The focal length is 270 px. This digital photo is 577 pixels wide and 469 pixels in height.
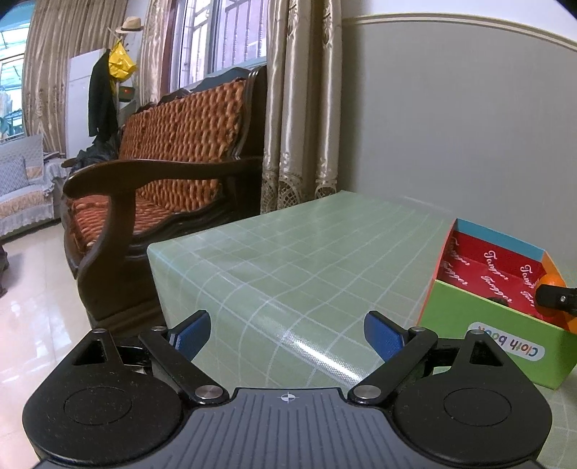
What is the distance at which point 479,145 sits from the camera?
1.574ft

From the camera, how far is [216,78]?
0.89m

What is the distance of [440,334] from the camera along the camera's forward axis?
18.7cm

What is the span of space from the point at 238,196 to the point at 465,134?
0.65m

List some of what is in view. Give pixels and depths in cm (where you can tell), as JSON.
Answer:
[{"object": "wooden sofa", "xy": [162, 173], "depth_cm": 55.8}, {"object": "box", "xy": [494, 332]}, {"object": "held mandarin", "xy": [555, 281]}, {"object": "table", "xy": [289, 260], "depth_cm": 32.0}]

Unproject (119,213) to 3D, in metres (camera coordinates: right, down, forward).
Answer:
(-0.384, -0.082, 0.525)

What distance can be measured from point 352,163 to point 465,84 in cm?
39.9

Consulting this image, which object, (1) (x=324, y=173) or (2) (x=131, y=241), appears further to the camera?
(1) (x=324, y=173)

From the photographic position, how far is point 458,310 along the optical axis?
0.17 m

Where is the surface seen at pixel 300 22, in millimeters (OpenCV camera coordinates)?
(33, -600, 527)

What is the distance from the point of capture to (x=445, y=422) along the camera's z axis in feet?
0.14

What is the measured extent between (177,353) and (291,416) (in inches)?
1.72

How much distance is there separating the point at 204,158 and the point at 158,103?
792 mm

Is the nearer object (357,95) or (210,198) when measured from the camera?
(357,95)

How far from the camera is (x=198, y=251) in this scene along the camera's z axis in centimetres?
32.3

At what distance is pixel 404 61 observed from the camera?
0.53 metres

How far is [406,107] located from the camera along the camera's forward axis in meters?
0.57

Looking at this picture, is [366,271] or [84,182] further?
[84,182]
